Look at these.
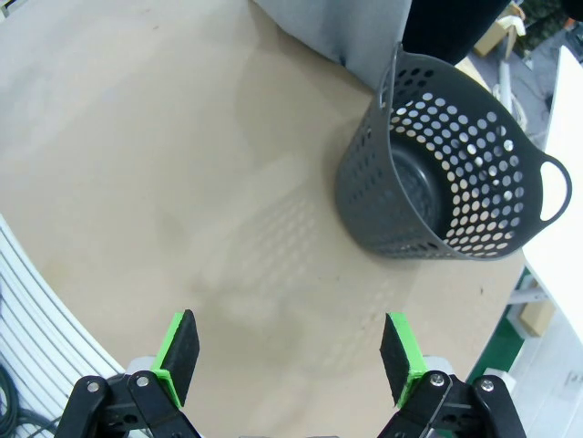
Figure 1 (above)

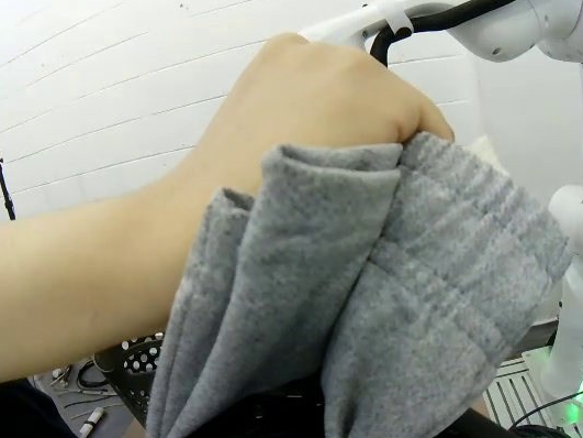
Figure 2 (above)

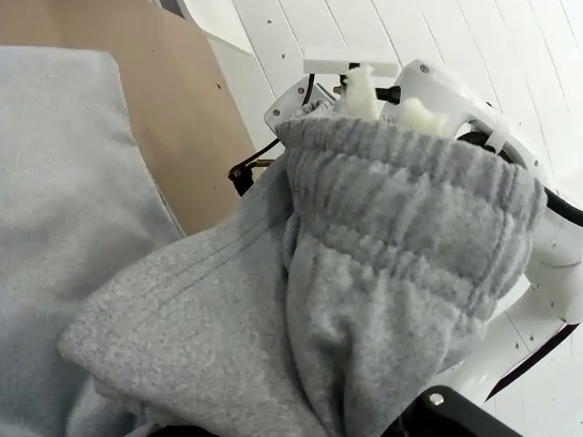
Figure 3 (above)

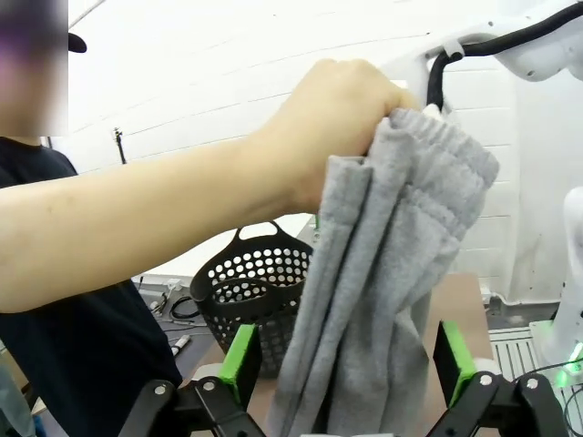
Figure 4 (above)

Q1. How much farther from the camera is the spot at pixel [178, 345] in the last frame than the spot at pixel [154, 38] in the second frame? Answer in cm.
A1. 37.9cm

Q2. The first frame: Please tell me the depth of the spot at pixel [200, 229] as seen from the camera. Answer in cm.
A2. 42.9cm

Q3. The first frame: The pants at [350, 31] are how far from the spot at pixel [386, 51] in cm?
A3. 7.0cm

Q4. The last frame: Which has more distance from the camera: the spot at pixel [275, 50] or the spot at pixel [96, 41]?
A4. The spot at pixel [96, 41]

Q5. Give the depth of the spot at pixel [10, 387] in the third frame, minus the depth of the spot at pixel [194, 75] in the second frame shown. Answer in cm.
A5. -153.2cm

